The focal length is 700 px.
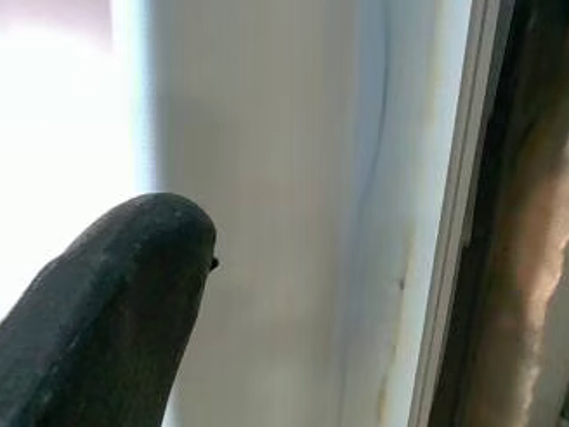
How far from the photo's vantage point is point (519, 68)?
176mm

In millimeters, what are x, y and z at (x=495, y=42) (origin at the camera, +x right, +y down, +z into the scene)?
(54, -44, 174)

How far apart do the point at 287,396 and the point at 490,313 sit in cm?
7.1

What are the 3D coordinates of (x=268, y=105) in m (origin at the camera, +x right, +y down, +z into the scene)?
(-0.004, -0.025, 0.164)

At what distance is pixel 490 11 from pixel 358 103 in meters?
0.041

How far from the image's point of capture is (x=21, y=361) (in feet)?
0.216

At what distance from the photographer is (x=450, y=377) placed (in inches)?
9.20

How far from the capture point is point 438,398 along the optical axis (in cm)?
23.6

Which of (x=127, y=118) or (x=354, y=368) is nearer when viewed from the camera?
(x=127, y=118)

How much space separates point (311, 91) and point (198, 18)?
4.0cm

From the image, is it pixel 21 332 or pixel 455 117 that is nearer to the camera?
pixel 21 332

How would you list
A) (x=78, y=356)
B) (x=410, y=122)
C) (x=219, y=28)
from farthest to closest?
(x=410, y=122) → (x=219, y=28) → (x=78, y=356)

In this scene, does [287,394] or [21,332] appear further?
[287,394]

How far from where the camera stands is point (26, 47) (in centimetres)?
29.6

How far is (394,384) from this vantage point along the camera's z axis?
227 mm

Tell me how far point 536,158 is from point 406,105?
0.153ft

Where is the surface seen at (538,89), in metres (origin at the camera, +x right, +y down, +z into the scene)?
(0.070, -0.034, 0.185)

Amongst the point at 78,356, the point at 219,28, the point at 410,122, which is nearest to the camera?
the point at 78,356

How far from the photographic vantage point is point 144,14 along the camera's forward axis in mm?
134

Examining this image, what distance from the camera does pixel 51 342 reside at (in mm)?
67

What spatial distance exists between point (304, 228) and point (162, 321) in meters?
0.106

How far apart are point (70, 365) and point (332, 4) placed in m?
0.120

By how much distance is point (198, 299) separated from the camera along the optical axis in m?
0.104
